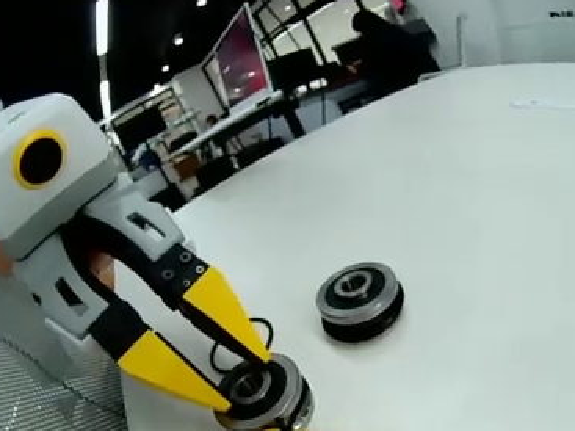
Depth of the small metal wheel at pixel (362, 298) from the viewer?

Roughly 0.151 meters.

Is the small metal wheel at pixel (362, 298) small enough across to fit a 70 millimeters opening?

Yes.

